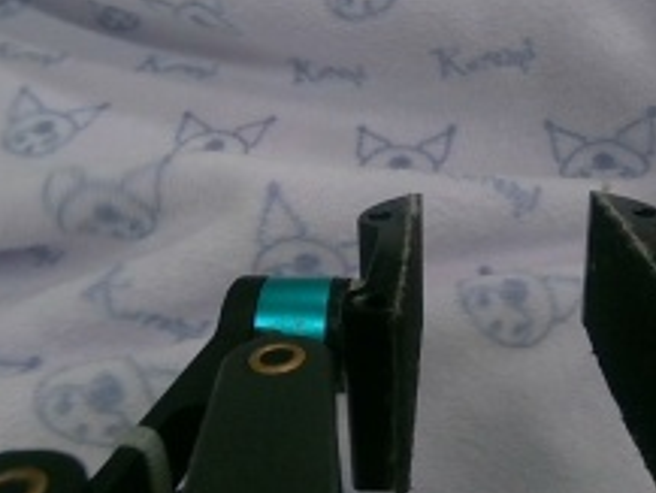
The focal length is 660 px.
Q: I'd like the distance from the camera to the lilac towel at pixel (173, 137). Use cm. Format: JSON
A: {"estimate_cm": 19.8}
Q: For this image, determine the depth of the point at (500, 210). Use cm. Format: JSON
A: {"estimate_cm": 15.9}
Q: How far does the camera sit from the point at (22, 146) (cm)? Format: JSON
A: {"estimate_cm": 20.5}
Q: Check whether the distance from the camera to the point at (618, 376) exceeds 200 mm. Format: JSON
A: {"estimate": false}
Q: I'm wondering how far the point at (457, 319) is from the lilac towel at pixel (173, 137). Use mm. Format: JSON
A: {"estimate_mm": 101}
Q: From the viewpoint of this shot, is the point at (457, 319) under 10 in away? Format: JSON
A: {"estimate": true}
